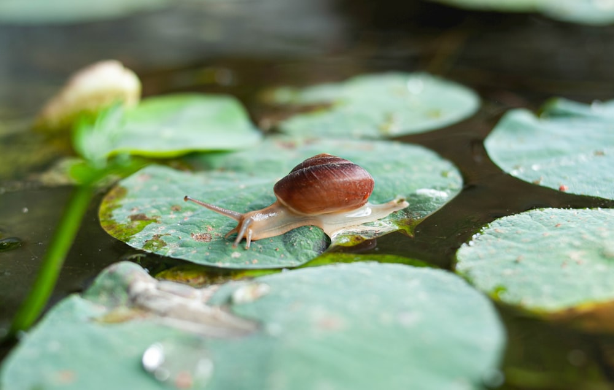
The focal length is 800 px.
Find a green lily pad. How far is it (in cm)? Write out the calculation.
Location: (252, 188)
Endpoints: (102, 223), (460, 179)
Span in the image = √((460 - 102)² + (223 - 179)²) = 361 px
Real span ≈ 10.2 cm
Distance from the camera = focal length × real span / span in the image = 800 × 10.2 / 361 = 22.6 cm
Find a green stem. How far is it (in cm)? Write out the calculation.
Location: (53, 259)
Endpoints: (14, 334), (88, 184)
Span in the image = √((88 - 14)² + (334 - 184)²) = 167 px
Real span ≈ 3.7 cm
Distance from the camera = focal length × real span / span in the image = 800 × 3.7 / 167 = 17.7 cm
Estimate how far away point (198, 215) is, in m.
0.216
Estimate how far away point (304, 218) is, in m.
0.214
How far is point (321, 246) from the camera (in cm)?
20.1
